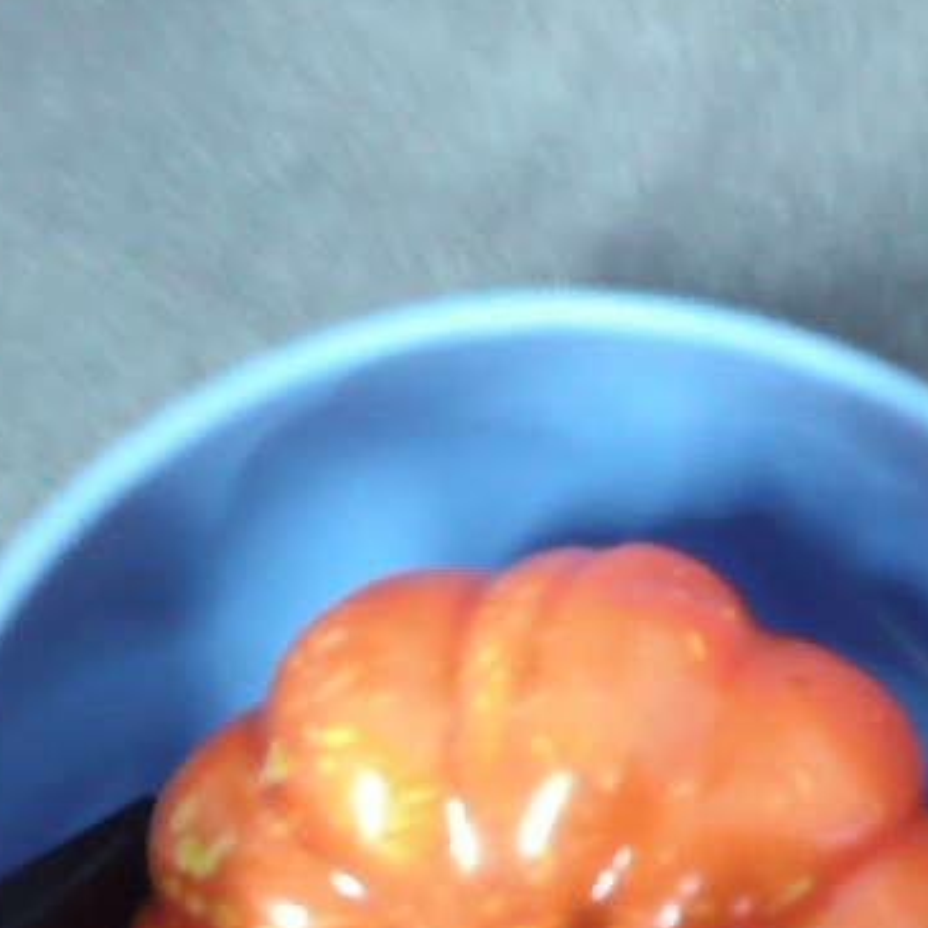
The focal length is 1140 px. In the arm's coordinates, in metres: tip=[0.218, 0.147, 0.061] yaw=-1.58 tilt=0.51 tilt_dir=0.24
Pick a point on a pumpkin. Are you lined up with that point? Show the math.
Pumpkin: pixel (558, 840)
Spot straight below the gripper: (560, 831)
Error right in the image ≈ 0.005 m
Error up in the image ≈ 0.004 m
Image right, in the arm's axes = (cos(yaw), sin(yaw)) = (cos(-1.58), sin(-1.58)) = (-0.009, -1.000)
Image up, in the arm's axes = (-sin(yaw), cos(yaw)) = (1.000, -0.009)
Move = error right × image right + error up × image up = 0.005 × (-0.009, -1.000) + 0.004 × (1.000, -0.009) = (0.004, -0.005) m
New position = tip + move = (0.218, 0.147) + (0.004, -0.005) = (0.222, 0.142) m
Length of the move = √(0.004² + (-0.005)²) = 0.006 m
Lined up (within 0.02 m)? 0.006 < 0.02, so yes
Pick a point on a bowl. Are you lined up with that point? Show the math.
Bowl: pixel (558, 436)
Spot straight below the gripper: (560, 831)
Error right in the image ≈ -0.001 m
Error up in the image ≈ 0.044 m
Image right, in the arm's axes = (cos(yaw), sin(yaw)) = (cos(-1.58), sin(-1.58)) = (-0.009, -1.000)
Image up, in the arm's axes = (-sin(yaw), cos(yaw)) = (1.000, -0.009)
Move = error right × image right + error up × image up = -0.001 × (-0.009, -1.000) + 0.044 × (1.000, -0.009) = (0.044, 0.001) m
New position = tip + move = (0.218, 0.147) + (0.044, 0.001) = (0.262, 0.148) m
Length of the move = √(0.044² + 0.001²) = 0.044 m
Lined up (within 0.02 m)? 0.044 ≥ 0.02, so no
